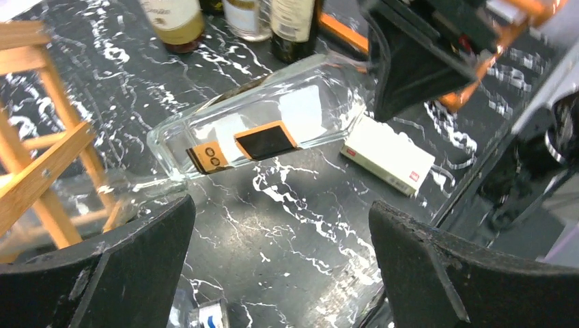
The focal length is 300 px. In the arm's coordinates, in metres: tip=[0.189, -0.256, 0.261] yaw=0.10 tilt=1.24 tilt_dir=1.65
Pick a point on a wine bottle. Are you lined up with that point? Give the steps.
Wine bottle: pixel (296, 14)
Where the gripper would land, going straight down: (269, 249)
Error right in the picture: about 0.027 m
Error up in the picture: about 0.284 m
Picture right, in the arm's axes = (cos(yaw), sin(yaw)) = (cos(0.10), sin(0.10)) = (0.995, 0.100)
Picture up, in the arm's axes = (-sin(yaw), cos(yaw)) = (-0.100, 0.995)
Move = error right * picture right + error up * picture up = 0.027 * (0.995, 0.100) + 0.284 * (-0.100, 0.995) = (-0.002, 0.285) m
Goal = tip + move = (0.189, -0.256) + (-0.002, 0.285) = (0.187, 0.029) m
Distance to move = sqrt((-0.002)^2 + 0.285^2) = 0.285 m
Lined up (within 0.02 m)? 0.285 >= 0.02, so no
